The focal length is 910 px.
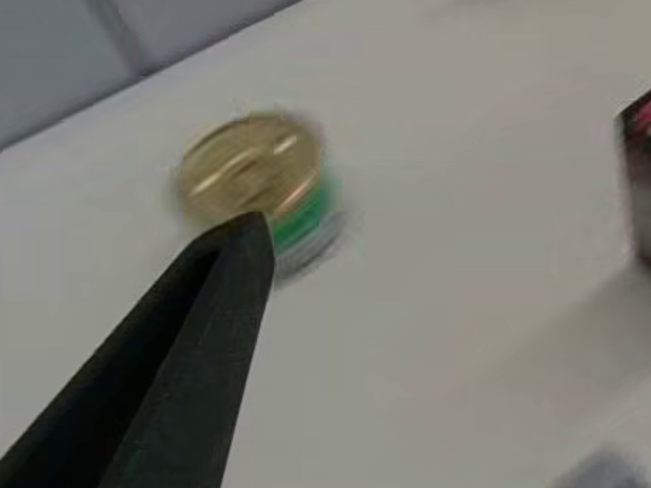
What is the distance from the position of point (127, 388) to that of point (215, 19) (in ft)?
1.49

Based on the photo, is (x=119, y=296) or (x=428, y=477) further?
(x=119, y=296)

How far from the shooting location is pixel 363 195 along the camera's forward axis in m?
0.42

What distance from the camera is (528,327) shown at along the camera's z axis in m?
0.35

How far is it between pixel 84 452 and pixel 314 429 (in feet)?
0.87

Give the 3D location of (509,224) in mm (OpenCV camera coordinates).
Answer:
(78, -8, 383)

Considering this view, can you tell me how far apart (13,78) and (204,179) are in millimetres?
153

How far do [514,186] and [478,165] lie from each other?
0.02m

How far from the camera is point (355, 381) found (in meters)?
0.36

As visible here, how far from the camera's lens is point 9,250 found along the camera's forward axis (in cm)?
47.7

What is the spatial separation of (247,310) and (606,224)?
277 mm

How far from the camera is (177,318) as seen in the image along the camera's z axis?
107 millimetres

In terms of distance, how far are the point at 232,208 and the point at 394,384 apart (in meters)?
0.10

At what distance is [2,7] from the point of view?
483mm

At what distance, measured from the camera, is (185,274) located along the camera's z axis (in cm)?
11.1

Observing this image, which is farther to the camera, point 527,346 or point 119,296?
point 119,296

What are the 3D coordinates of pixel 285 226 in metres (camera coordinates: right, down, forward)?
(-0.014, -0.007, 0.390)

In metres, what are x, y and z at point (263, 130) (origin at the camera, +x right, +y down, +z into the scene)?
(-0.024, -0.049, 0.417)

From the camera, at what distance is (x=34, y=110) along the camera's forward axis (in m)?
0.52

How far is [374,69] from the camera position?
480 millimetres
